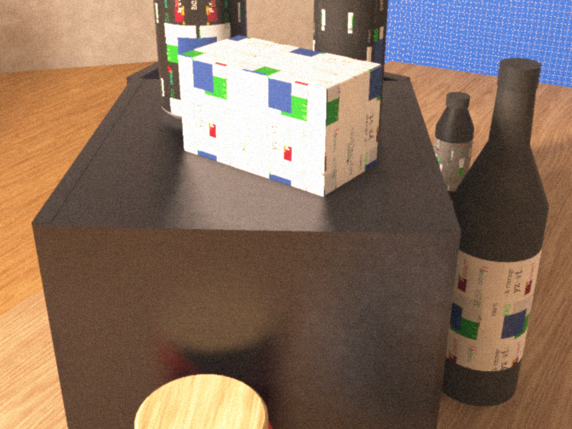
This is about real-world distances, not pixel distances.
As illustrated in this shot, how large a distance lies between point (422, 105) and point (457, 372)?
777 millimetres

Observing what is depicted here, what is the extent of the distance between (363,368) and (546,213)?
0.213 metres

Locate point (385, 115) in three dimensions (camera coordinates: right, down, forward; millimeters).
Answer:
(82, -82, 635)

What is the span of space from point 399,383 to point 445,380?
19.7cm

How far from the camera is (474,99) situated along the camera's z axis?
1.405 m

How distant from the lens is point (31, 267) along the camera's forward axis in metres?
2.247

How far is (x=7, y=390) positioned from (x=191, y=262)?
329 millimetres

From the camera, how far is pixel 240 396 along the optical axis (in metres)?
0.480

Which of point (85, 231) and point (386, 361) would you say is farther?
point (386, 361)

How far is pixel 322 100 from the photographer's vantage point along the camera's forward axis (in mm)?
472

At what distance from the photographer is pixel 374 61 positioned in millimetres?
550

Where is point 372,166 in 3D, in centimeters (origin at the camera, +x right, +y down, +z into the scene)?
(6.1, -3.4, 54.3)

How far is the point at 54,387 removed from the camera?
70.5 centimetres

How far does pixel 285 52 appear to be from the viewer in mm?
538

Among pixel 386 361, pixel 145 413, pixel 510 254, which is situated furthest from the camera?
pixel 510 254

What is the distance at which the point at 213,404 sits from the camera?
18.64 inches

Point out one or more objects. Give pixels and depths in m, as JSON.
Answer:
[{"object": "box", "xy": [281, 111], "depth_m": 0.496}, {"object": "bottle", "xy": [497, 248], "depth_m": 0.610}]

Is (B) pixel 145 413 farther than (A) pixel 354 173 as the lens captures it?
No
